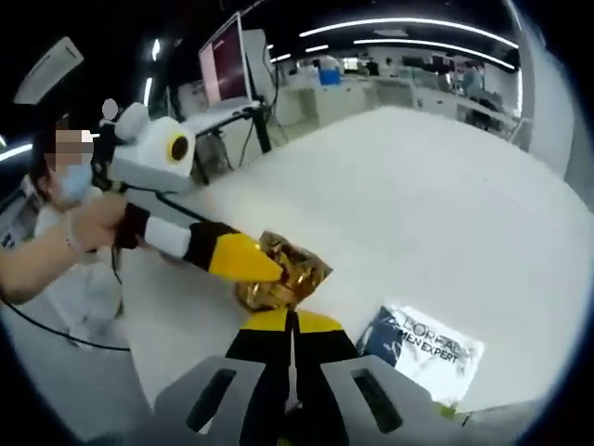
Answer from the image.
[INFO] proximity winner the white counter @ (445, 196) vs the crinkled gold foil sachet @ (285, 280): crinkled gold foil sachet
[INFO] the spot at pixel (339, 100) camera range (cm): 216.1
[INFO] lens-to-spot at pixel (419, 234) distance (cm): 19.9
